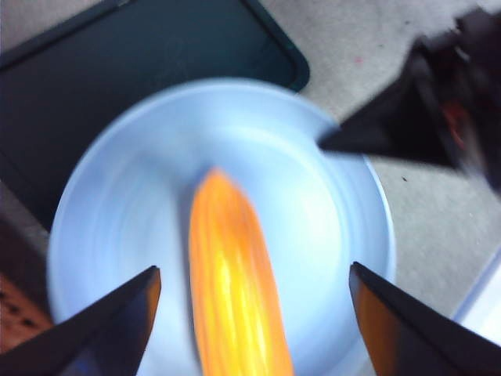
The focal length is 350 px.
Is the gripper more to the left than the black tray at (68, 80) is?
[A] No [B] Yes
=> A
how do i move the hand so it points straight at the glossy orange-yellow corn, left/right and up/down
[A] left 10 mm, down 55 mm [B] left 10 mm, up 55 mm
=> A
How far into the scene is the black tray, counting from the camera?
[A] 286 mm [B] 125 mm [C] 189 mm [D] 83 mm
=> A
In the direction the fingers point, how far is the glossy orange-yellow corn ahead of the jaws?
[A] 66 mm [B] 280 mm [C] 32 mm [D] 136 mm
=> A
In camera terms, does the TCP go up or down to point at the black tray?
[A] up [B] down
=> A
